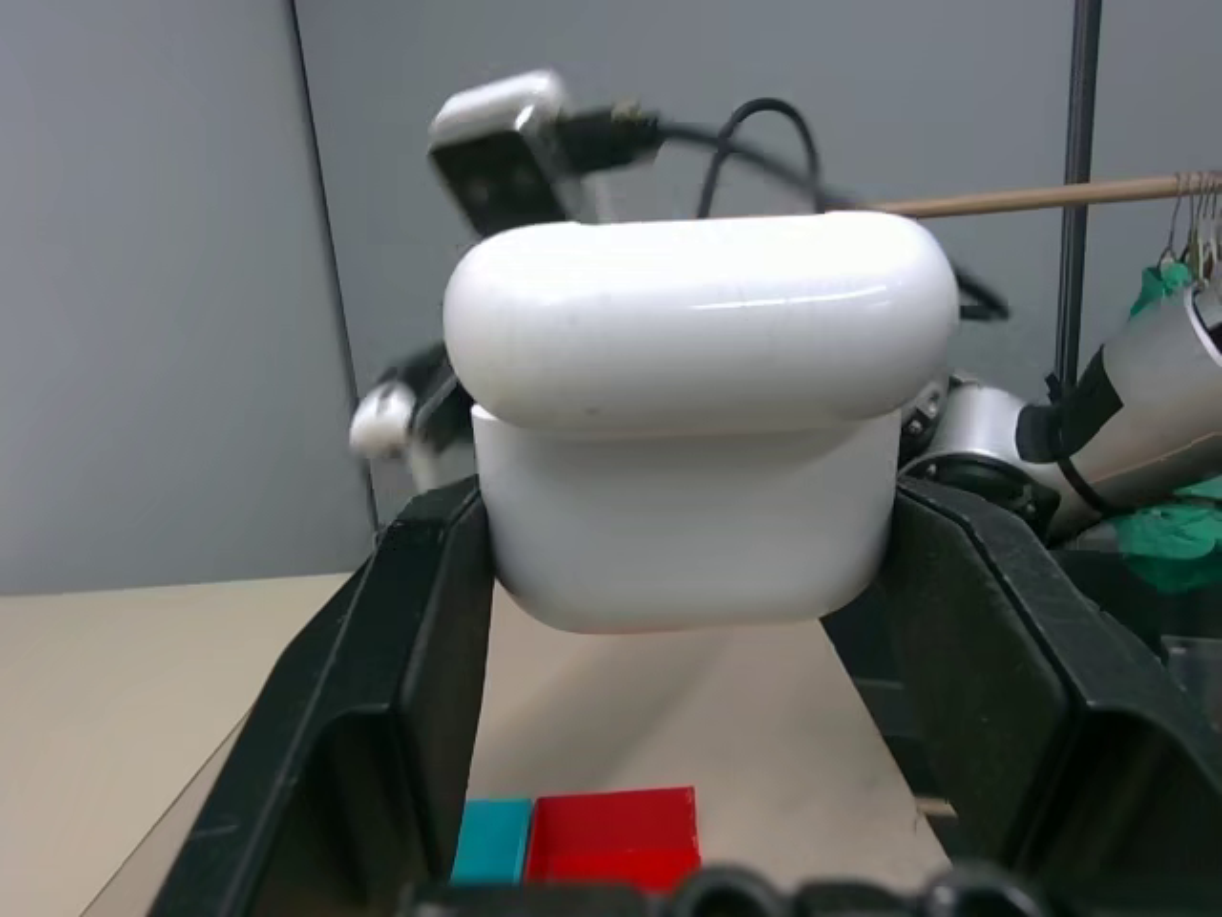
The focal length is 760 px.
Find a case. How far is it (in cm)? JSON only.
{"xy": [695, 419], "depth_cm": 7.6}
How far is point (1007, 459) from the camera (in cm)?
32.4
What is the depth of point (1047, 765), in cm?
6.1
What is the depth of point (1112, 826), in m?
0.062
